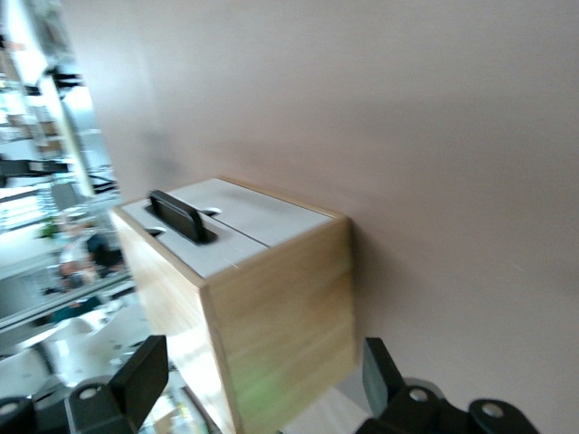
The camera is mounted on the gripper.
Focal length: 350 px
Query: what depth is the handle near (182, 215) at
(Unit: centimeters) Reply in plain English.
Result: The range from the camera to the handle near (182, 215) is 42.2 centimeters.
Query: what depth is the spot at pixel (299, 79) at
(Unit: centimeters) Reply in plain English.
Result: The range from the camera to the spot at pixel (299, 79) is 40.9 centimeters.
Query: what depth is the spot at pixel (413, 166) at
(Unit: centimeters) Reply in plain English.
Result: The range from the camera to the spot at pixel (413, 166) is 33.0 centimeters.
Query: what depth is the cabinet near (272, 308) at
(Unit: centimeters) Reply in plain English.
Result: The range from the camera to the cabinet near (272, 308) is 38.8 centimeters.
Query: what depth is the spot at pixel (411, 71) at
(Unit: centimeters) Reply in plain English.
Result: The range from the camera to the spot at pixel (411, 71) is 29.9 centimeters.
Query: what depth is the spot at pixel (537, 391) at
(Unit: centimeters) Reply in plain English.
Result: The range from the camera to the spot at pixel (537, 391) is 31.0 centimeters.
